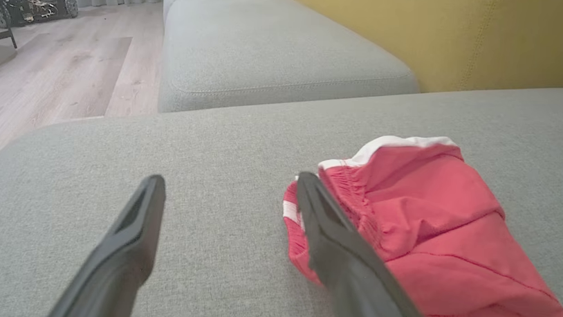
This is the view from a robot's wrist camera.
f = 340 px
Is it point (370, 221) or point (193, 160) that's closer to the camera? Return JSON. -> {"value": "point (370, 221)"}
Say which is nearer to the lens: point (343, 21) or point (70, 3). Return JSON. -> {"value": "point (343, 21)"}
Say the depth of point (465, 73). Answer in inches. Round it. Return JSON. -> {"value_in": 29}
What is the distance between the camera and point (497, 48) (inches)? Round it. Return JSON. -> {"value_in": 28}
